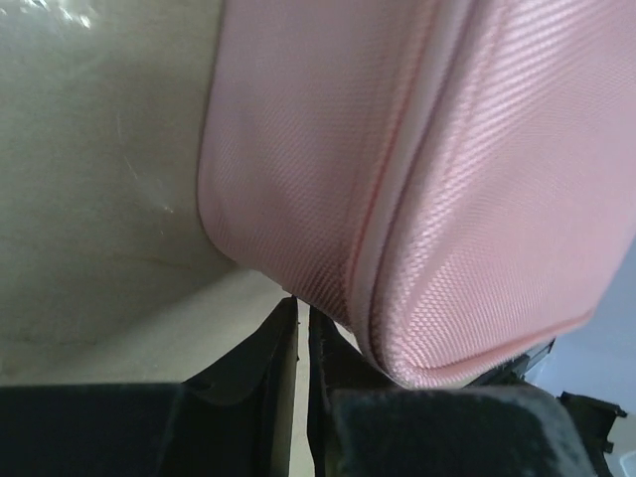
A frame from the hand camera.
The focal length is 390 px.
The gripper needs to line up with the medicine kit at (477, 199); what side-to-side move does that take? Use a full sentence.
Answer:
I need to move sideways to line up with the medicine kit at (477, 199), and the move is 0.041 m to the right.
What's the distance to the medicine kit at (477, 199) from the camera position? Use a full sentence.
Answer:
From the viewpoint of this photo, the medicine kit at (477, 199) is 0.082 m away.
